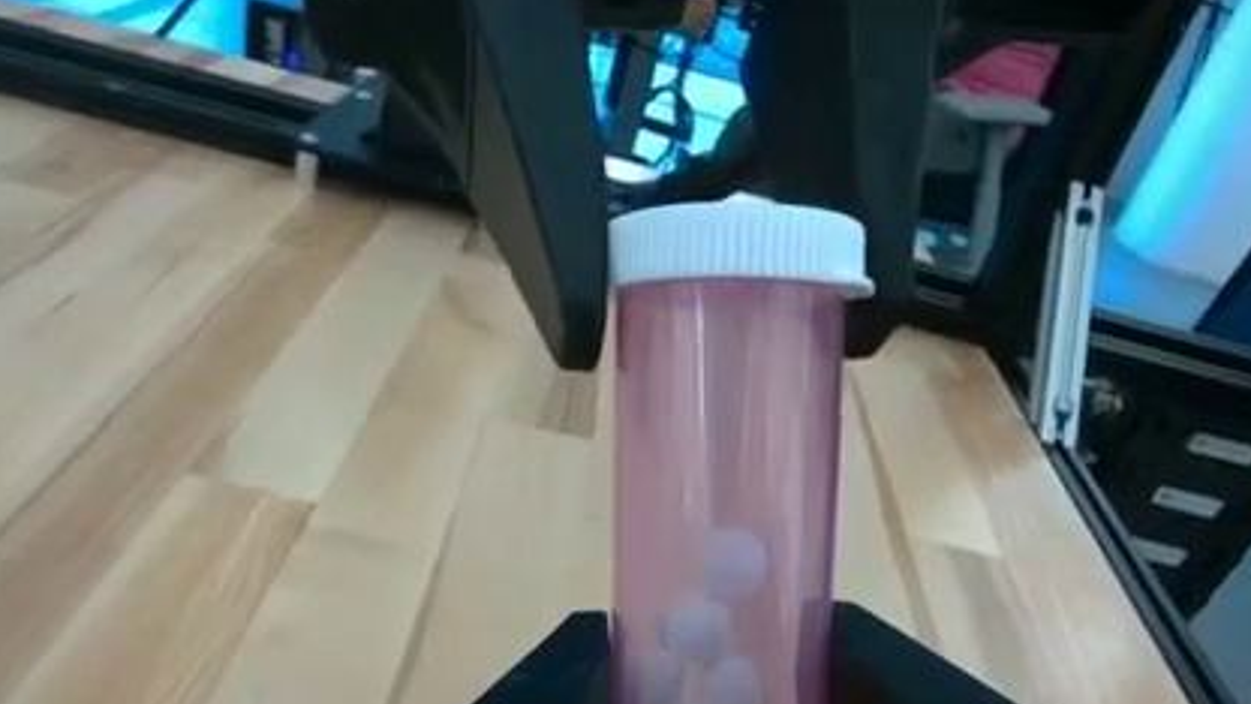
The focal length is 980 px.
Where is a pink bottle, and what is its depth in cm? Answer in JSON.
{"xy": [738, 269], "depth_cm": 8.7}
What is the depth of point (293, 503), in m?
0.320
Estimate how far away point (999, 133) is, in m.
1.861
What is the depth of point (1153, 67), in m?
0.505
